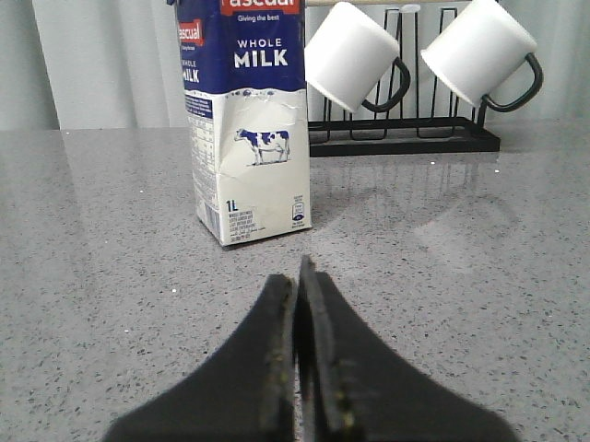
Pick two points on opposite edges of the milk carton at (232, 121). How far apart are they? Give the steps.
Physical size ≈ 8.5 cm
Edge pixels: (189, 123), (306, 118)
Size in pixels = sqrt((306 - 189)^2 + (123 - 118)^2) = 117 px
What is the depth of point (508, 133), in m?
0.622
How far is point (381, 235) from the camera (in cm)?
35.0
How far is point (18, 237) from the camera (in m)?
0.371
